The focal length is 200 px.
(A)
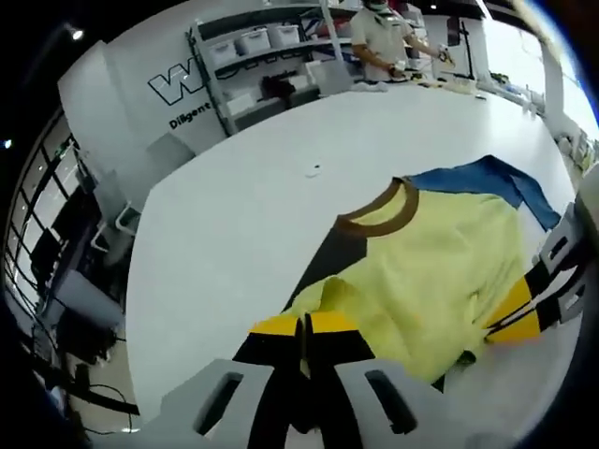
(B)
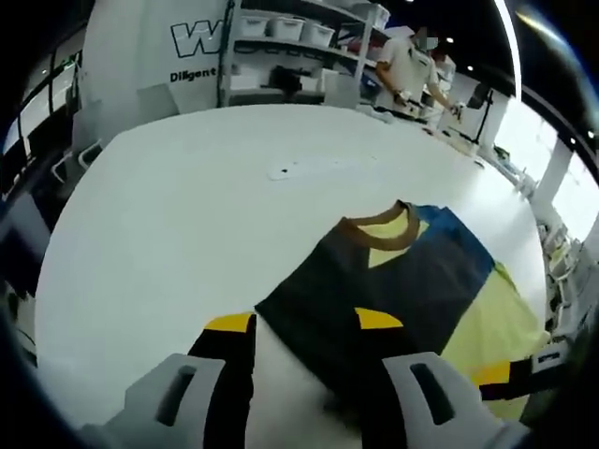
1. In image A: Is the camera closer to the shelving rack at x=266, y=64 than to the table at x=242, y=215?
no
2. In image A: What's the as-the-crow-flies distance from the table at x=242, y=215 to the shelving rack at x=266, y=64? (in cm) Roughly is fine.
They're about 264 centimeters apart.
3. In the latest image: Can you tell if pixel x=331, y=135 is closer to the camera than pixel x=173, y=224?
no
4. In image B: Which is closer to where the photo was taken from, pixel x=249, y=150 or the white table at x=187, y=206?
The white table at x=187, y=206 sits closer.
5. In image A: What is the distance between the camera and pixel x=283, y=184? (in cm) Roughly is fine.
Roughly 37 centimeters from the viewpoint.
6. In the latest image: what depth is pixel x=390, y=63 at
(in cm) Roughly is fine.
The camera is 96 centimeters from pixel x=390, y=63.
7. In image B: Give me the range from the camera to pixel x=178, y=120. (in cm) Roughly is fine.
Depth: 53 centimeters.
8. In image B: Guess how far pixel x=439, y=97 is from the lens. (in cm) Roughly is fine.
91 centimeters, roughly.
